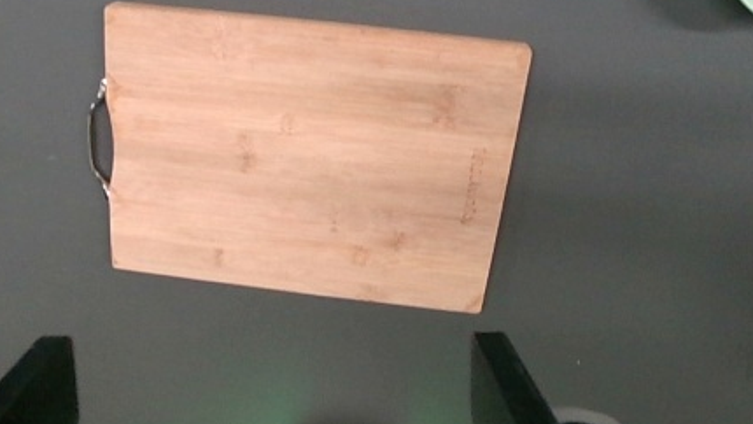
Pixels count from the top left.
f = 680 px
The distance separating the wooden cutting board at (300, 156) from the fingertips is 39.0 centimeters.
